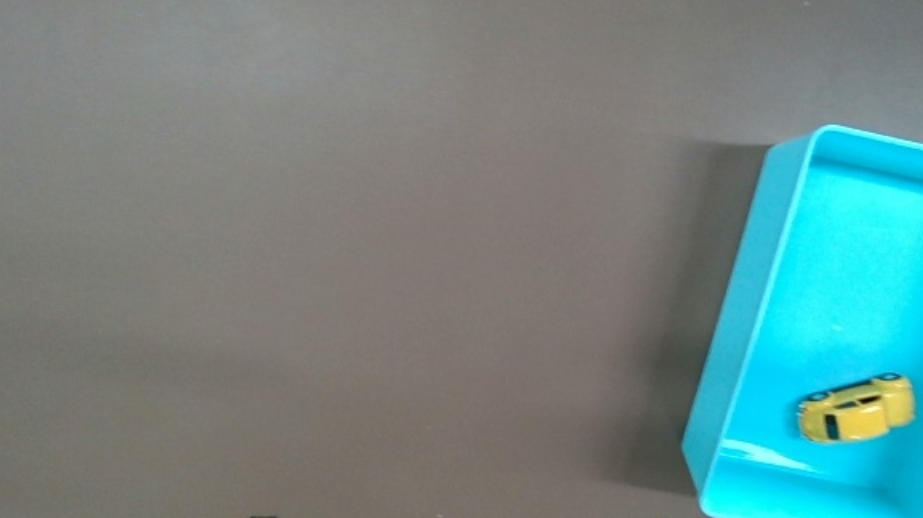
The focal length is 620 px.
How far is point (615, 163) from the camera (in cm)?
54.7
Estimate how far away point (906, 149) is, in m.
0.454
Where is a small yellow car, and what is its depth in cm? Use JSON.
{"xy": [864, 411], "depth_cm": 56.0}
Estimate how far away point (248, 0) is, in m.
0.519
